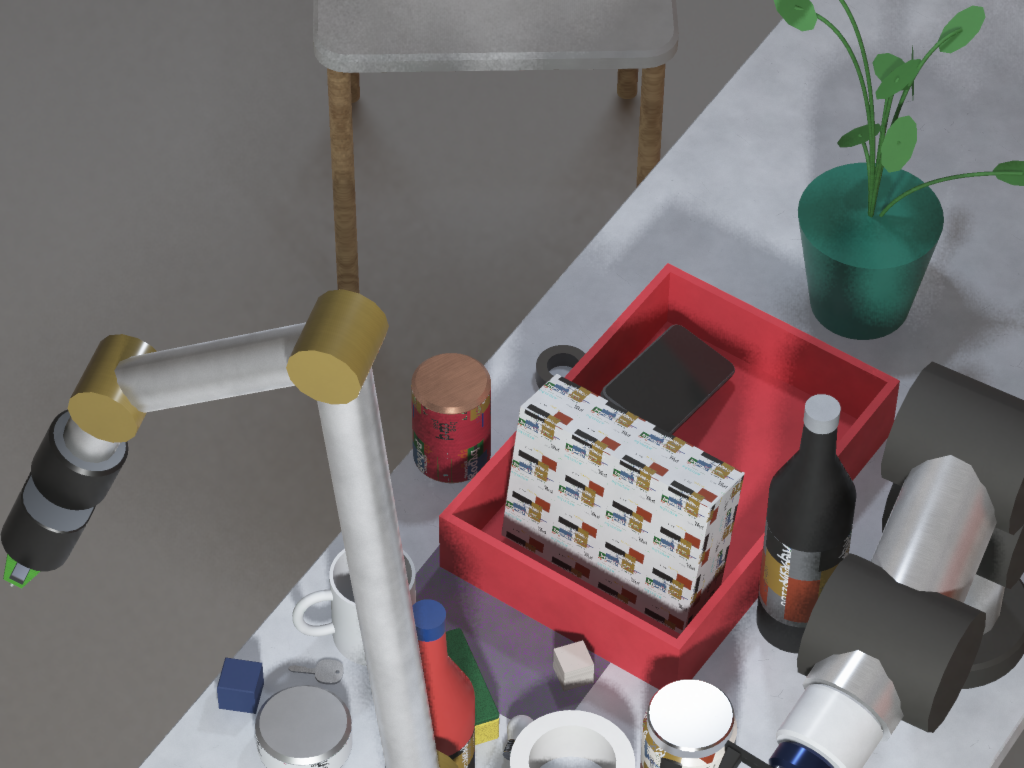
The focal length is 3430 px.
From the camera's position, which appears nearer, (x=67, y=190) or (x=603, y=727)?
(x=603, y=727)

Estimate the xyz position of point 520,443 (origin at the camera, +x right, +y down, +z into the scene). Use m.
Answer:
(0.008, 0.054, 3.095)

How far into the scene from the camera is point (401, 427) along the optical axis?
4.316 m

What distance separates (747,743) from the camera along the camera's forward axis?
304.2 cm

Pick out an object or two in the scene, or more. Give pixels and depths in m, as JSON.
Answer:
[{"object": "bottle", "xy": [804, 528], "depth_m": 2.967}, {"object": "phone", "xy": [670, 379], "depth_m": 3.242}]

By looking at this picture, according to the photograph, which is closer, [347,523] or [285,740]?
[347,523]

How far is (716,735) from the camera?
293.1 cm

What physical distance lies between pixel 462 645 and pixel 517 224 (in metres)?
1.547

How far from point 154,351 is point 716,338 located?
36.04 inches

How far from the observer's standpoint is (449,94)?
15.423ft

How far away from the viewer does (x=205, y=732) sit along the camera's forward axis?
3.045 meters

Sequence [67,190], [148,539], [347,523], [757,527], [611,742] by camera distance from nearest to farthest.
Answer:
[347,523]
[611,742]
[757,527]
[148,539]
[67,190]

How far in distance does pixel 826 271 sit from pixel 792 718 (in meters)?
0.633

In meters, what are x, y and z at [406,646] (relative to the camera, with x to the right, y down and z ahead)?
(-0.081, 0.201, 2.627)

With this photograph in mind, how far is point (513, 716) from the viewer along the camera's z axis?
120.42 inches

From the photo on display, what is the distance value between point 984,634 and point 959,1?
86.4 centimetres

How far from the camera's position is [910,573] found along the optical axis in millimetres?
2804

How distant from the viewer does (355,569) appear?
2557mm
